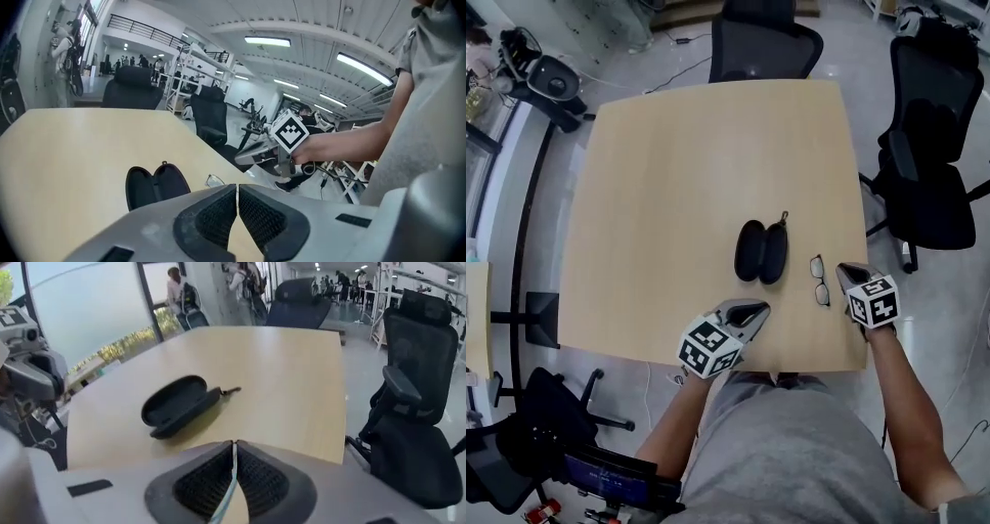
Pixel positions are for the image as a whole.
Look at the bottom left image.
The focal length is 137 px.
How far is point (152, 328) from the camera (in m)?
2.148
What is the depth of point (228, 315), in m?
2.617
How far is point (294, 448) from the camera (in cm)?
19.1
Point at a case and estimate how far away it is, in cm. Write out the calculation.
Location: (182, 403)
Edge pixels: (148, 425), (206, 383)
Size in pixels = √((206 − 148)² + (425 − 383)²) = 72 px
Real size ≈ 16.1 cm
Depth = focal length × real size / size in pixels = 137 × 16.1 / 72 = 30.6 cm
